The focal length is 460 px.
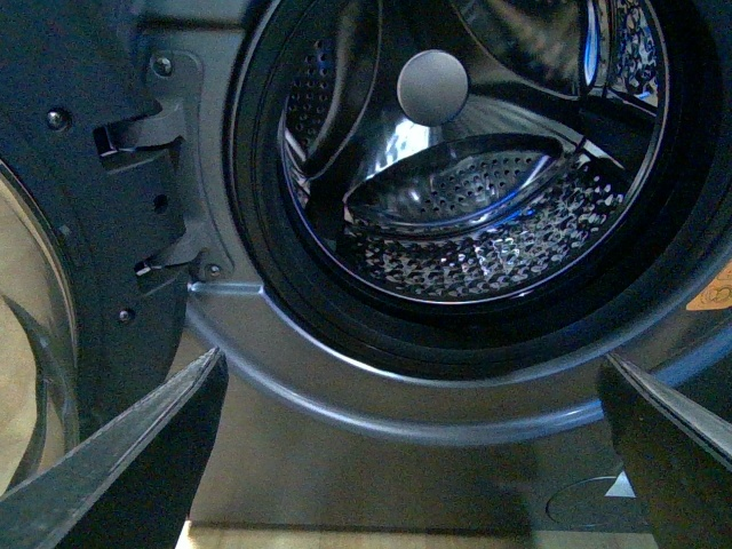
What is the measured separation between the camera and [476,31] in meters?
0.683

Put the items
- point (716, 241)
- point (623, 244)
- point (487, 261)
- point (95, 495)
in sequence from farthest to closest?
point (487, 261) → point (623, 244) → point (716, 241) → point (95, 495)

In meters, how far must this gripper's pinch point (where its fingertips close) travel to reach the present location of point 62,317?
0.224

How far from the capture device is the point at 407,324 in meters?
0.456

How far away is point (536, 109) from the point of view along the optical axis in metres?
0.751

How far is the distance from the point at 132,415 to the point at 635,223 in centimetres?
44.5

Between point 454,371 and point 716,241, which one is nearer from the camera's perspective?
point 716,241

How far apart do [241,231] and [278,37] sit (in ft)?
0.455

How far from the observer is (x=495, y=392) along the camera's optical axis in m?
0.444

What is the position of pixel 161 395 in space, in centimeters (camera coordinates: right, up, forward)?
(-3.6, -2.0, 8.0)

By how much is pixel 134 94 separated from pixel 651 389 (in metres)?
0.279

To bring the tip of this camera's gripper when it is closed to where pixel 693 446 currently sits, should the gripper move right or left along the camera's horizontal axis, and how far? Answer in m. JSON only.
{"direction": "right", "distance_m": 0.042}

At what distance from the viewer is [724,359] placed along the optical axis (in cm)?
40.4

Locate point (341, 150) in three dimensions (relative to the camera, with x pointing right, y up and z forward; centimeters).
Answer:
(-4.1, 22.1, 77.3)

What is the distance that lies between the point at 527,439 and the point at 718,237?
0.254 m

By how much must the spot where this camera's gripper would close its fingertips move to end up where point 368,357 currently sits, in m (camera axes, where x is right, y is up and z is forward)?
(-0.007, -0.053, 0.327)

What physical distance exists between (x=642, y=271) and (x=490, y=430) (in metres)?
0.211

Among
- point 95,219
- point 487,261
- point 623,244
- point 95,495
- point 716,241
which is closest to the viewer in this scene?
point 95,495

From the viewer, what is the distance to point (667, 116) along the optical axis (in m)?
0.359

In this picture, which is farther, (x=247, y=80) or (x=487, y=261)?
(x=487, y=261)

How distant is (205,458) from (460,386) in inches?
14.77

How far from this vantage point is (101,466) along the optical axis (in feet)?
0.212

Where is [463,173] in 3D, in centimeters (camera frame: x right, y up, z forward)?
(16.3, 17.9, 75.5)

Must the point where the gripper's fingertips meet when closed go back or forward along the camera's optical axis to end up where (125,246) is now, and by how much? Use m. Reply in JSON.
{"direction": "forward", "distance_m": 0.171}

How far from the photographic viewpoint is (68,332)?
0.813 ft

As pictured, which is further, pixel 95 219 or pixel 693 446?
pixel 95 219

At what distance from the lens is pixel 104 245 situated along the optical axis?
0.259m
